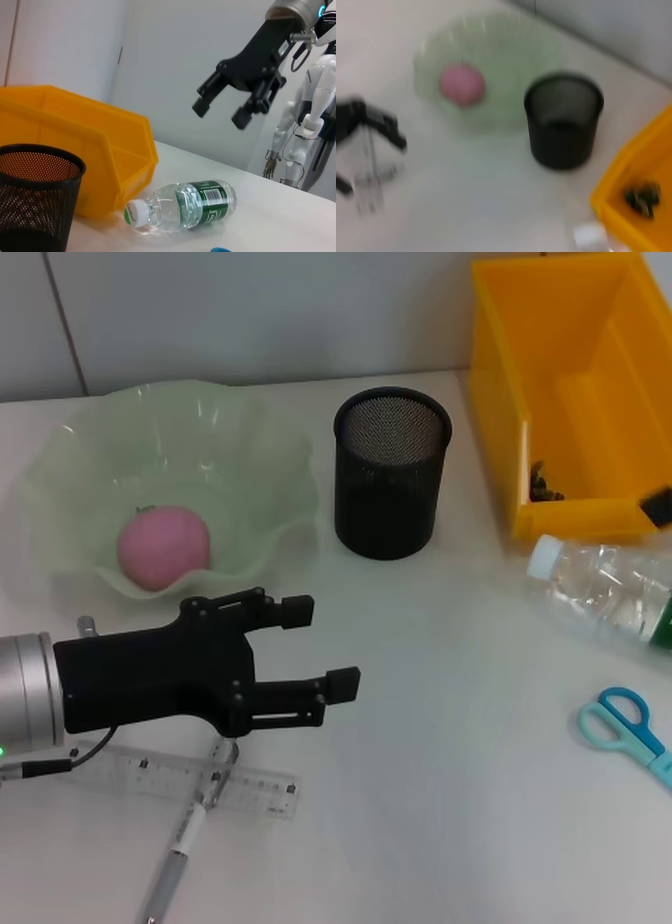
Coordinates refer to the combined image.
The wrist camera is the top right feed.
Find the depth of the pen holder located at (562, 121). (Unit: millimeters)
I'd say 418 mm.
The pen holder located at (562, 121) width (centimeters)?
I'd say 7.6 cm.
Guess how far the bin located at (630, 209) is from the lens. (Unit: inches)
13.8 in or so.
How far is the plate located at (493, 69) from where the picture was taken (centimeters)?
51.8 cm from the camera.
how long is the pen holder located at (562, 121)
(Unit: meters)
Around 0.116 m, longest side.
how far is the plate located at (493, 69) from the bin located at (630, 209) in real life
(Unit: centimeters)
29.5 cm
